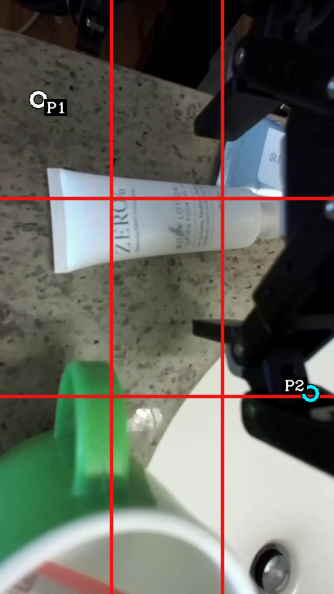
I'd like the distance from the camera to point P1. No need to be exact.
0.15 metres.

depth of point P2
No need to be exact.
0.11 metres.

